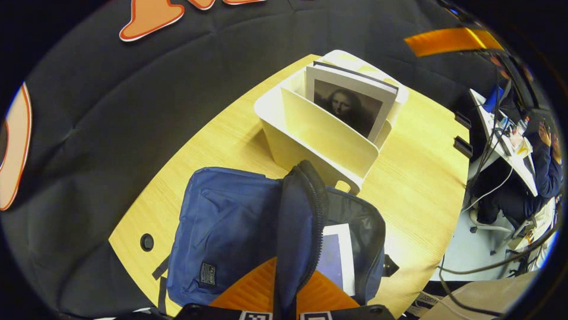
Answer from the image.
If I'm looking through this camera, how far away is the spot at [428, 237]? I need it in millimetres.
313 millimetres

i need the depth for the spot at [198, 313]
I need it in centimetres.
5.1 centimetres

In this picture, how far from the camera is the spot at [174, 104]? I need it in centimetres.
38.0 centimetres

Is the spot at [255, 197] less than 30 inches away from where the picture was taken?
yes

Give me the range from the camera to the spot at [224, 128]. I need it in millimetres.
532 millimetres

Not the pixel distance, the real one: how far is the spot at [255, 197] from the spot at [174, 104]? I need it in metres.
0.312 metres

